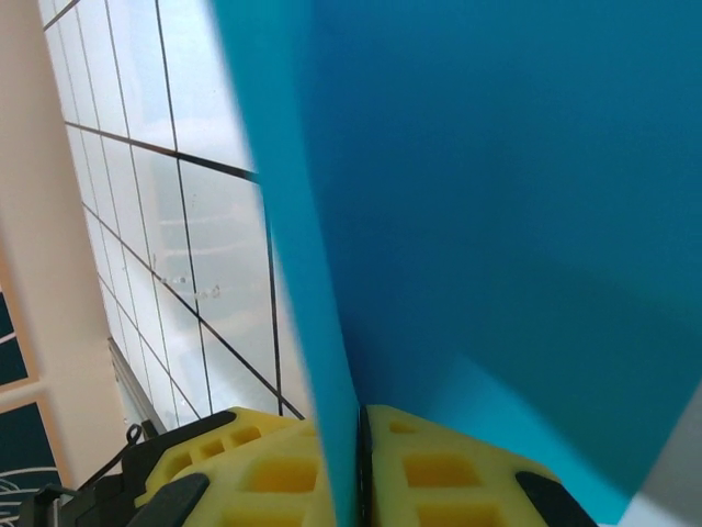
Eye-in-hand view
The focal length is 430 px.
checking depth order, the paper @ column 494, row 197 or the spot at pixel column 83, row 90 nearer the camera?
the paper @ column 494, row 197

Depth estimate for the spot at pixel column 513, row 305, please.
90 mm

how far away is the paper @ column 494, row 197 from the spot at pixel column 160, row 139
226 mm

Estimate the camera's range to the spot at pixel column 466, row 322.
101 mm

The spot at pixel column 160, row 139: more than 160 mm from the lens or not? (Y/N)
Y

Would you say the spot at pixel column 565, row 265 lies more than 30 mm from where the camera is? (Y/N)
Y

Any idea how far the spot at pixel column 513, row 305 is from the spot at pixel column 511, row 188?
24 mm

